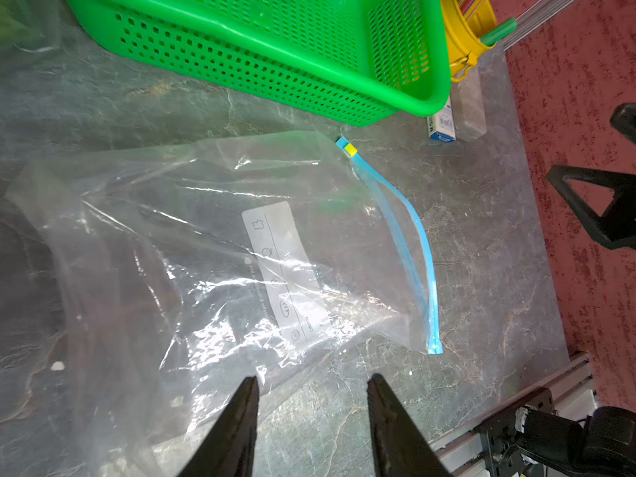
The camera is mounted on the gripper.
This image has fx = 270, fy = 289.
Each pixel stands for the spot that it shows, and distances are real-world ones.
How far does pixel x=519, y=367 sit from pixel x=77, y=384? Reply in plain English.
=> ~57.6 centimeters
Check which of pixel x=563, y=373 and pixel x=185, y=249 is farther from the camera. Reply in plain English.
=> Pixel x=563, y=373 sits farther back.
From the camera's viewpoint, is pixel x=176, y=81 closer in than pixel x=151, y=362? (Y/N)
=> N.
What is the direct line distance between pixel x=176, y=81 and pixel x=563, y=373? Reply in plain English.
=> They're about 76.2 centimeters apart.
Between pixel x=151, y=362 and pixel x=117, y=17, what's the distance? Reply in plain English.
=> Somewhere around 22.9 centimeters.
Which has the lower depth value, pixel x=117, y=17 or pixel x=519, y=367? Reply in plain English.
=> Pixel x=117, y=17 is closer to the camera.
